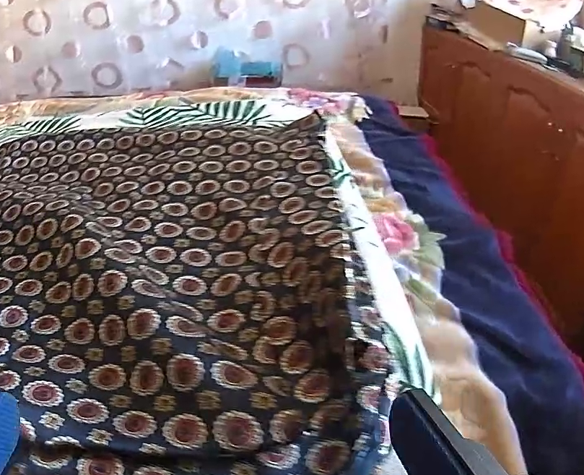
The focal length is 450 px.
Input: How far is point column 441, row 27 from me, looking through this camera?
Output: 193 centimeters
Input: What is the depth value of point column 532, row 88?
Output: 133 centimeters
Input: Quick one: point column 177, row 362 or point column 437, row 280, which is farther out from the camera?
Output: point column 437, row 280
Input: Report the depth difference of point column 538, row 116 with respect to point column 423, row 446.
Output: 122 centimeters
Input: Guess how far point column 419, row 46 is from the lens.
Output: 212 centimeters
